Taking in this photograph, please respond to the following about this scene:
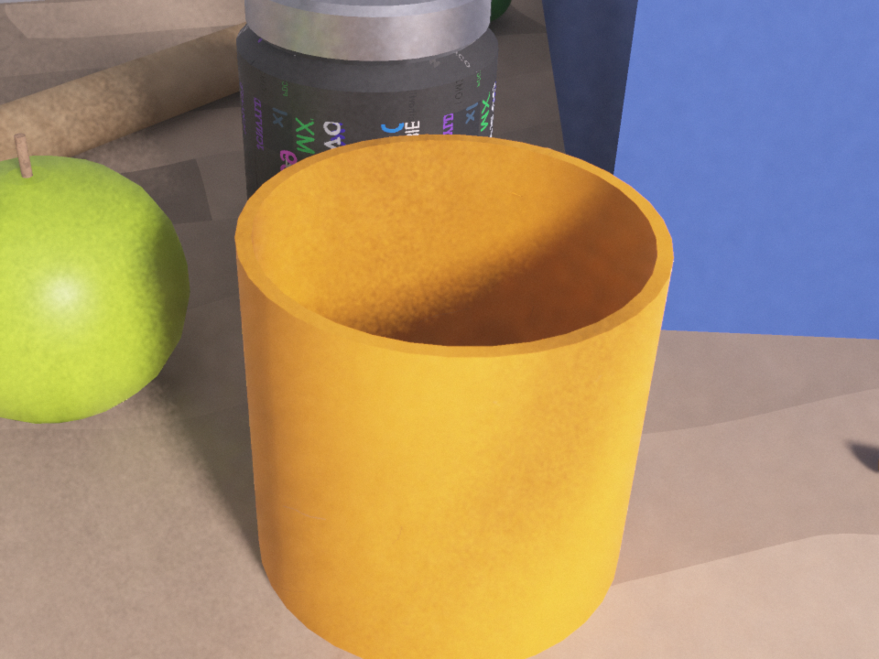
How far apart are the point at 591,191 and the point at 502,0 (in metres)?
0.304

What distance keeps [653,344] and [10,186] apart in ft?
0.494

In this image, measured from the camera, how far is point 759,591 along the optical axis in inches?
9.74

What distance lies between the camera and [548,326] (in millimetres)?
264

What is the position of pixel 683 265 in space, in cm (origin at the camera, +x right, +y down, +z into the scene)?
(6.9, -1.8, 31.6)

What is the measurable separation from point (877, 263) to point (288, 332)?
194 mm

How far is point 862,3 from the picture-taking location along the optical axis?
0.272m

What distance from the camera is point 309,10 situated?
27.0 centimetres

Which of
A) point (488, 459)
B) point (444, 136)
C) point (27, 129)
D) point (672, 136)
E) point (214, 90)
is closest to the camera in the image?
point (488, 459)

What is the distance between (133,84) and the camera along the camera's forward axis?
1.331 ft

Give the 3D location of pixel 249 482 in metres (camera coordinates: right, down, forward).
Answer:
(-0.046, 0.037, 0.270)

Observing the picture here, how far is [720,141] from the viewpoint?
29.4cm

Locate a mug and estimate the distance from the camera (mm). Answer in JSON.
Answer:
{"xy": [438, 440], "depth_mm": 191}

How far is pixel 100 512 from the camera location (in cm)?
26.0

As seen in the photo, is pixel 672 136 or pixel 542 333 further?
pixel 672 136

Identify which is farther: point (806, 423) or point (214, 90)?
point (214, 90)

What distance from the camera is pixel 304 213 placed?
238 millimetres

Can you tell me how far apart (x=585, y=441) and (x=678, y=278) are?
129mm
